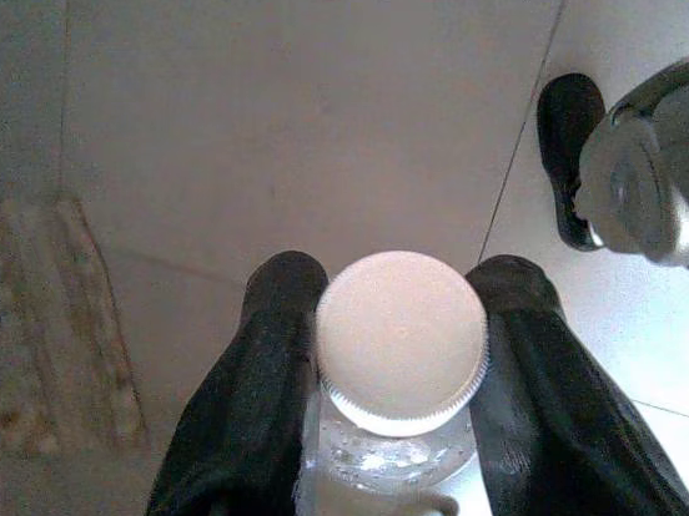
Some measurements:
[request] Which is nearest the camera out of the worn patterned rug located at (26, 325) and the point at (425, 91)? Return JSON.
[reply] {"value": "point at (425, 91)"}
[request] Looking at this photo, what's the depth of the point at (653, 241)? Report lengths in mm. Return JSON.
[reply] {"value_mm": 253}
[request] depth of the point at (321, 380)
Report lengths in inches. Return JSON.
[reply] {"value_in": 3.0}
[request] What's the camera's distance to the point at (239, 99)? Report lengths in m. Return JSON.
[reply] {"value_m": 0.621}
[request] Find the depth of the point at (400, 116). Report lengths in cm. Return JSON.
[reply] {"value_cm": 58.8}
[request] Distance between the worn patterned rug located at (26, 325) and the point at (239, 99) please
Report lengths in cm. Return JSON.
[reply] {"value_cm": 46.3}
